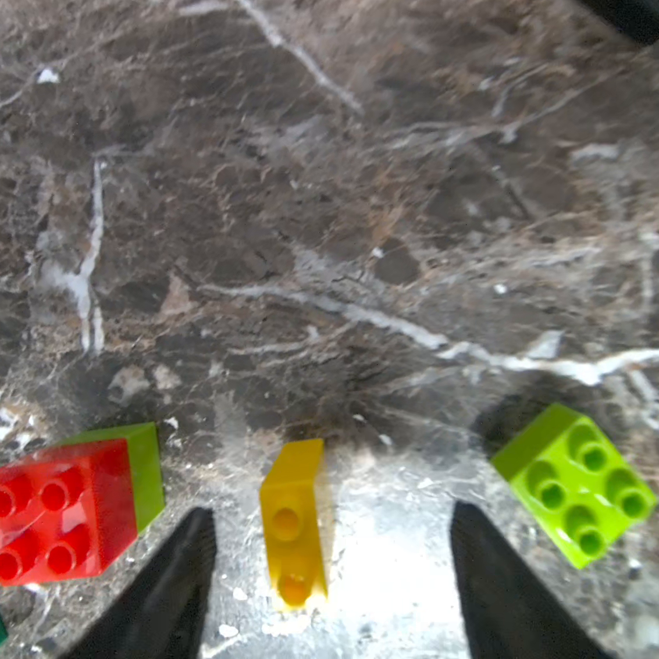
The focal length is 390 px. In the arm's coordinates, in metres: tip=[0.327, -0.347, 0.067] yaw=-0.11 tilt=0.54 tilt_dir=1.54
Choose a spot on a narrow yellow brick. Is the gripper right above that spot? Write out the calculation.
Narrow yellow brick: pixel (295, 528)
Where the gripper would land: (332, 466)
Offset right in the picture ≈ -0.009 m
Offset up in the picture ≈ -0.006 m
Picture right, in the arm's axes = (cos(yaw), sin(yaw)) = (cos(-0.11), sin(-0.11)) = (0.994, -0.110)
Picture up, in the arm's axes = (-sin(yaw), cos(yaw)) = (0.110, 0.994)
Move = offset right × picture right + offset up × picture up = -0.009 × (0.994, -0.110) + (-0.006) × (0.110, 0.994) = (-0.010, -0.005) m
Goal = tip + move = (0.327, -0.347) + (-0.010, -0.005) = (0.317, -0.352) m
Distance to move = √((-0.010)² + (-0.005)²) = 0.011 m
Lined up (within 0.02 m)? 0.011 < 0.02, so yes
